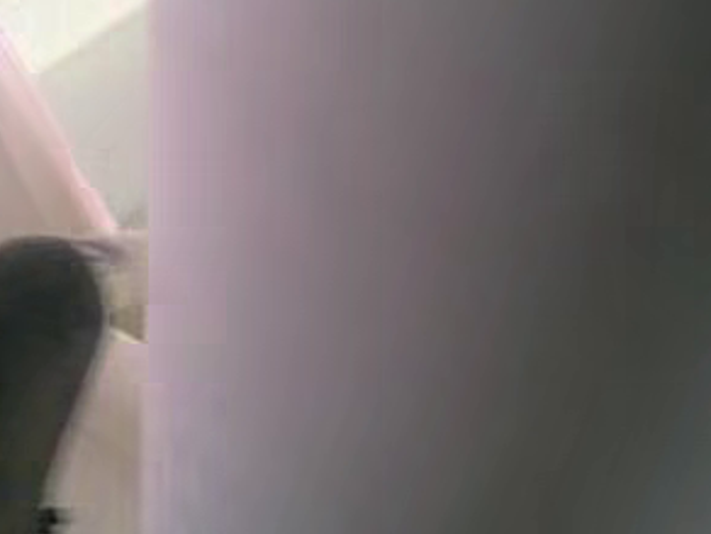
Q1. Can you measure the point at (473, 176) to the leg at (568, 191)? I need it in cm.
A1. About 0.5 cm

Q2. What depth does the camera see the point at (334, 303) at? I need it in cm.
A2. About 6.1 cm

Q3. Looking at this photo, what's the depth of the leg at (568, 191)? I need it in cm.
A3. About 5.2 cm

